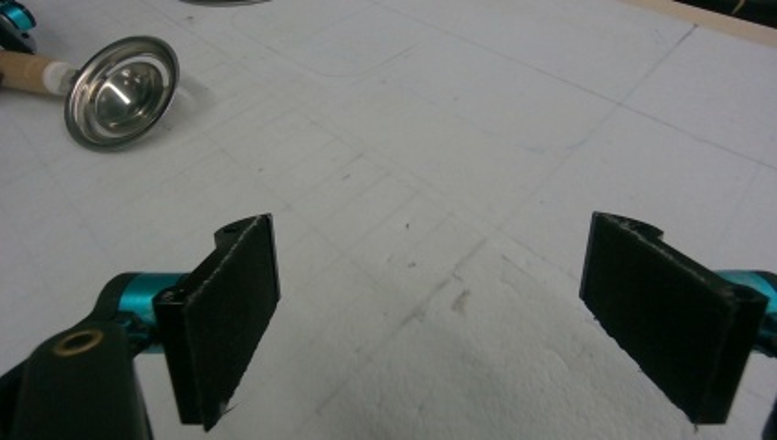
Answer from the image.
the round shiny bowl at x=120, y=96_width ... 7.3 centimeters
